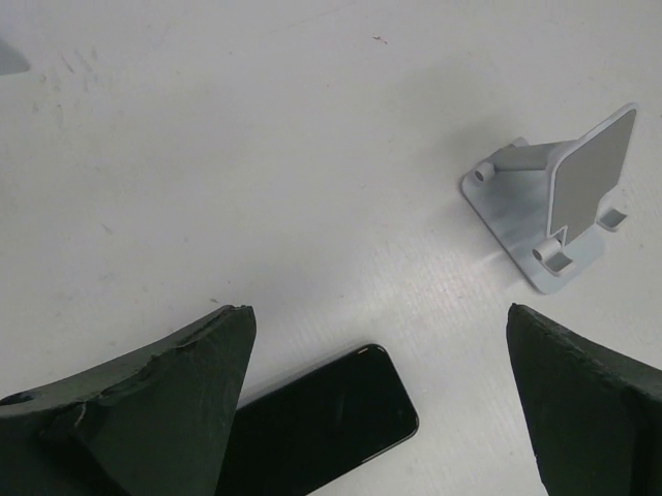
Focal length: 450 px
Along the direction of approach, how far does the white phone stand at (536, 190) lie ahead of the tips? ~175 millimeters
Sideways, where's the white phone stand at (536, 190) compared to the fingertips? 118 millimeters to the right
